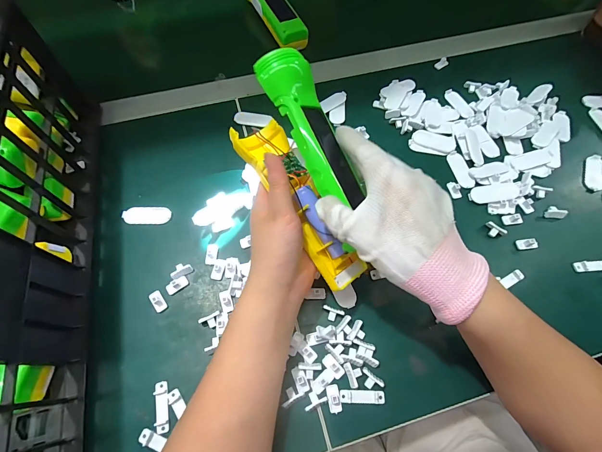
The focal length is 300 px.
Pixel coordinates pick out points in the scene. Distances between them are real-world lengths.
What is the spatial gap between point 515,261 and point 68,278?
16.81 inches

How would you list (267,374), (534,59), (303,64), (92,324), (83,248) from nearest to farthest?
(267,374) → (303,64) → (92,324) → (83,248) → (534,59)

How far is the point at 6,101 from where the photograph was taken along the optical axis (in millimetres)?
247

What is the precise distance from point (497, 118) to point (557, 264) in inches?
7.30

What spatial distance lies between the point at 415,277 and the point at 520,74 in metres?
0.408

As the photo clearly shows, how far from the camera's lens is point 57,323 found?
0.247m

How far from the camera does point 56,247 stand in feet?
0.888

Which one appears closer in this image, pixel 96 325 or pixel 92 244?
pixel 96 325

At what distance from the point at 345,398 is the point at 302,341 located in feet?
0.187

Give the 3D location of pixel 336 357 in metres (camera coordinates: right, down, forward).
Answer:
(0.031, 0.114, 0.260)

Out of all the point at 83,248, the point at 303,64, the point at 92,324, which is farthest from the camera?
the point at 83,248

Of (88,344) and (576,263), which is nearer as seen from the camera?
(88,344)

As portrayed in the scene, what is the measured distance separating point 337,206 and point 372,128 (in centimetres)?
21.1

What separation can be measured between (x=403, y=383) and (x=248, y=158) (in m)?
0.233

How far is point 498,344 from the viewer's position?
19.4 cm

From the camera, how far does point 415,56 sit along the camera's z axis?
433 millimetres

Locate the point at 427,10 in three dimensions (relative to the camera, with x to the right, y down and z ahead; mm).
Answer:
(376, -639, 893)

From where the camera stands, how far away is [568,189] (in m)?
0.334

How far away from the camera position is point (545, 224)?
31.8 centimetres

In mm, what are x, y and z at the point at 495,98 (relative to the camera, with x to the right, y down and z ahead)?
(251, -165, 389)

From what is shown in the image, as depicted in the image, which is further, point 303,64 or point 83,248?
point 83,248

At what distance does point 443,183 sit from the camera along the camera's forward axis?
343mm

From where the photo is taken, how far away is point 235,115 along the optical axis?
1.265ft
